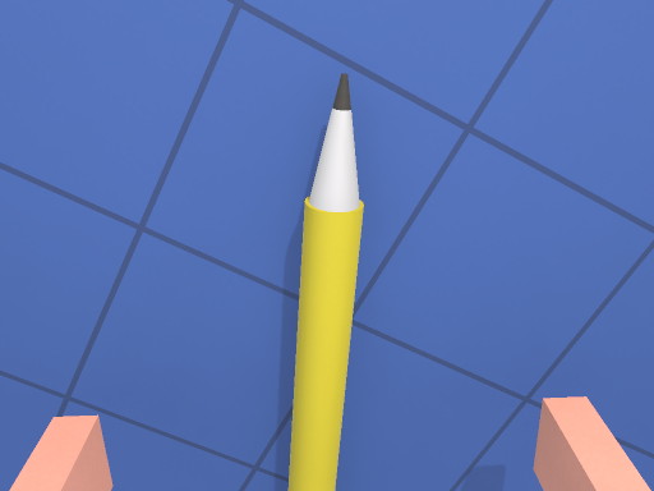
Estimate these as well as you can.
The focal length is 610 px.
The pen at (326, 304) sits 108 millimetres from the camera.
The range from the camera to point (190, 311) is 120 millimetres.
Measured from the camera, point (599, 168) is 109 millimetres away.
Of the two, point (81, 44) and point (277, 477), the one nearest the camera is point (81, 44).
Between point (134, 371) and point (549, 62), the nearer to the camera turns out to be point (549, 62).
